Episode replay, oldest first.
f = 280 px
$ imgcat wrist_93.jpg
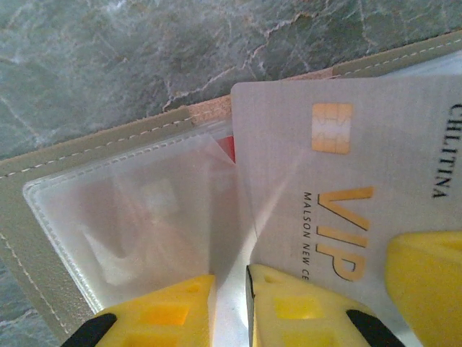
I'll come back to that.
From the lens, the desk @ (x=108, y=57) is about 72 mm away.
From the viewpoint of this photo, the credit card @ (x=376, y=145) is 58 mm away.
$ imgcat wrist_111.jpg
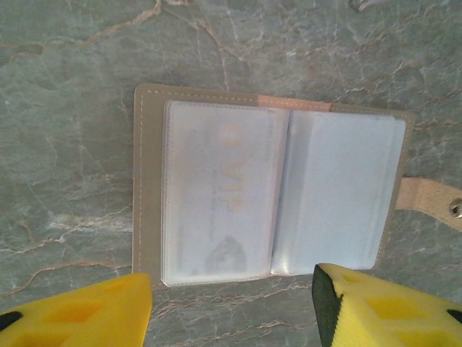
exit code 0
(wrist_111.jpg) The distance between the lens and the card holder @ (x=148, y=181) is 143 mm.
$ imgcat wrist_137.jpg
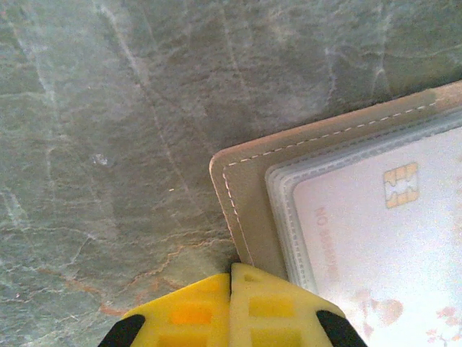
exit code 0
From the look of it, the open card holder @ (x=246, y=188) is 79 mm from the camera.
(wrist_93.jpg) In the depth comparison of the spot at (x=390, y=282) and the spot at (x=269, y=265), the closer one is the spot at (x=390, y=282).
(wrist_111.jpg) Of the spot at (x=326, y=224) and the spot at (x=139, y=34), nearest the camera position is the spot at (x=139, y=34).
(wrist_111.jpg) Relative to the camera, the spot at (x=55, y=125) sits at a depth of 127 mm.
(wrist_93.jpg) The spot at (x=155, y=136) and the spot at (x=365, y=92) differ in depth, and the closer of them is the spot at (x=365, y=92).
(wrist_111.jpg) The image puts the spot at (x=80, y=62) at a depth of 123 mm.
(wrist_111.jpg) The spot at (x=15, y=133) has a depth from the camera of 124 mm.
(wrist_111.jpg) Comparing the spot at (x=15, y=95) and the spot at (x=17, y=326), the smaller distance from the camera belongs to the spot at (x=17, y=326).
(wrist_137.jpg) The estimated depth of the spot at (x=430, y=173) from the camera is 76 mm.
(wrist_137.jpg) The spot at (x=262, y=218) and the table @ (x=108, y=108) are 50 mm apart.
